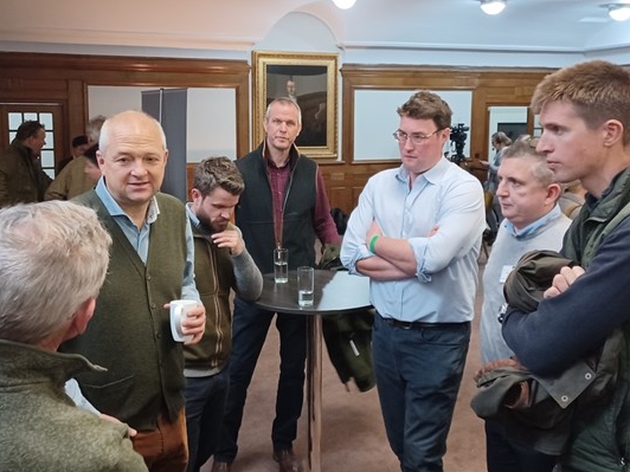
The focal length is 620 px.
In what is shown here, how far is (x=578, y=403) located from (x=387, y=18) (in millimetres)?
7323

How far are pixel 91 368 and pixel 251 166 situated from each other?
214cm

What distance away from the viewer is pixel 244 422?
12.0 ft

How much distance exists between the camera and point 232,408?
3029 millimetres

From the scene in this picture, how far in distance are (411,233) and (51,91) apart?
5729mm

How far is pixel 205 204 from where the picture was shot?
2.18m

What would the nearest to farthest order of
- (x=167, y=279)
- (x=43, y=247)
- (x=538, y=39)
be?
(x=43, y=247) → (x=167, y=279) → (x=538, y=39)

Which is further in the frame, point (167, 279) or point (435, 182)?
point (435, 182)

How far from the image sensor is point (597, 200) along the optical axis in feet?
4.89

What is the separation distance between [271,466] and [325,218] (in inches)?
50.7

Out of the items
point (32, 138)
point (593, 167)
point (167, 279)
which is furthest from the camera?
point (32, 138)

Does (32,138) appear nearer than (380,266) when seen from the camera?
No

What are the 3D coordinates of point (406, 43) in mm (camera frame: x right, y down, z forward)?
(1298, -2740, 8669)

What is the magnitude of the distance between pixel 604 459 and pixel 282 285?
63.2 inches

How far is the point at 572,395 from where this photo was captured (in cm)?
138

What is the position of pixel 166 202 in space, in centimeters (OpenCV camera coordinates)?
(-49, -11, 201)

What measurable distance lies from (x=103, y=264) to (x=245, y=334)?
1905 mm

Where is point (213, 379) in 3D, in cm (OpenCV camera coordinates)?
(-37, 52, 227)

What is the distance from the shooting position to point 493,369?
161 cm

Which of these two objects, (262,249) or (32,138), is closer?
(262,249)

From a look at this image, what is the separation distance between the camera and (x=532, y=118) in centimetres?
1000

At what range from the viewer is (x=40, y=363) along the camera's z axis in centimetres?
94

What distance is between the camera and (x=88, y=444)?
93 centimetres
